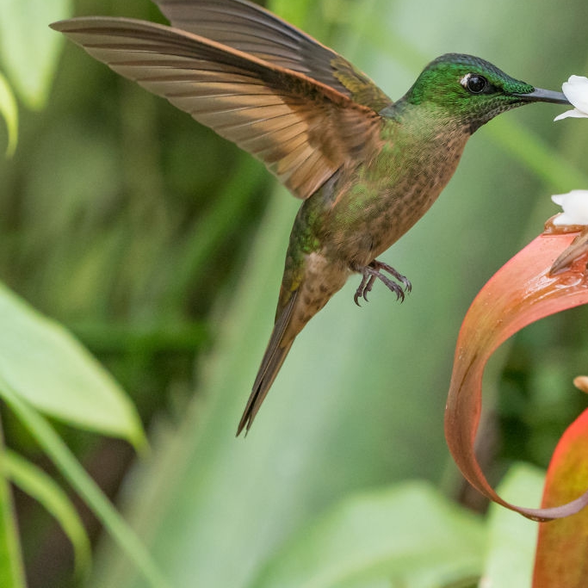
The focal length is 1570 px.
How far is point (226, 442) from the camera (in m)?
0.38
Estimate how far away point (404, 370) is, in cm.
36.3
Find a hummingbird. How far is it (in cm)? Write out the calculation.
Pixel: (309, 135)
Edges: (72, 19), (421, 213)
Span in pixels = sqrt((421 - 72)**2 + (213 - 19)**2) = 399 px
Actual span ~ 7.2 cm
Distance from the camera = focal length * actual span / span in pixels = 1570 * 7.2 / 399 = 28.3 cm
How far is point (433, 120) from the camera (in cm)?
28.0
